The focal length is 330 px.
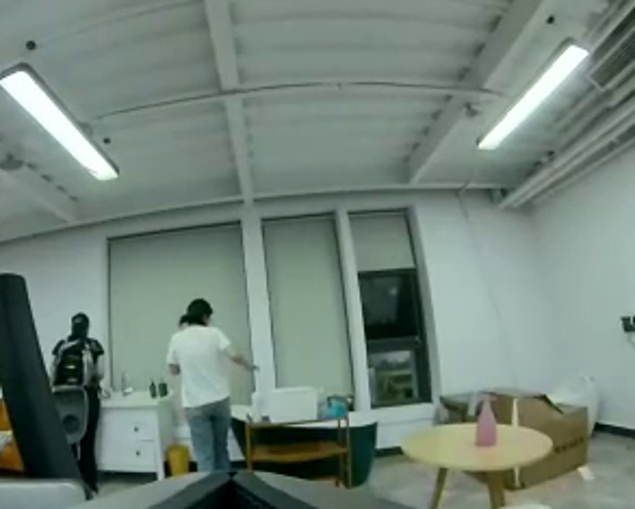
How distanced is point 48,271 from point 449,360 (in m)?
4.286

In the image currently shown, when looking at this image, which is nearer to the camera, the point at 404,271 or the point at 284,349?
the point at 284,349

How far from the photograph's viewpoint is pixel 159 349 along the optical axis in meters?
2.819

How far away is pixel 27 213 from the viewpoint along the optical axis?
2693 millimetres

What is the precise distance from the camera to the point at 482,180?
355.1 cm

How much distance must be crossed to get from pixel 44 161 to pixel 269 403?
2.627 m

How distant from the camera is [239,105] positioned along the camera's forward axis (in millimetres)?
2000

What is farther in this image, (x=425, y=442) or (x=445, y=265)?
(x=445, y=265)

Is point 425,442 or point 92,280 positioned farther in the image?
point 92,280

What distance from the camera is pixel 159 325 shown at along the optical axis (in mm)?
2889

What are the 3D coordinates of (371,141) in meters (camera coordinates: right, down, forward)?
(0.489, -0.991, 2.940)

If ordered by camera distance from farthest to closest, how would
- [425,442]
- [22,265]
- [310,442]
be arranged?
1. [22,265]
2. [310,442]
3. [425,442]

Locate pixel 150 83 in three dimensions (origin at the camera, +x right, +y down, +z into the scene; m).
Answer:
(-0.984, -1.117, 1.815)

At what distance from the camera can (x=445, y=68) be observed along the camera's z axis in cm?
215.4

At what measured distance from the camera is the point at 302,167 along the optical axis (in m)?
3.188

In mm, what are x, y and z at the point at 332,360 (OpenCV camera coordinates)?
(168, 1018, 3092)

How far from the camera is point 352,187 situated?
10.788 ft

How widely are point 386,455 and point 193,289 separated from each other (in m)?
2.509

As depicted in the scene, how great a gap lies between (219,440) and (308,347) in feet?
4.328

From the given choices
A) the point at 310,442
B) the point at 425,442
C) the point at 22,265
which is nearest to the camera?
the point at 425,442

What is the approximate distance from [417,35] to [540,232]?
268.8 cm

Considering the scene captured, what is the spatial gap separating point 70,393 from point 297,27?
2.934 m

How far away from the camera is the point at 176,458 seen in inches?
87.89
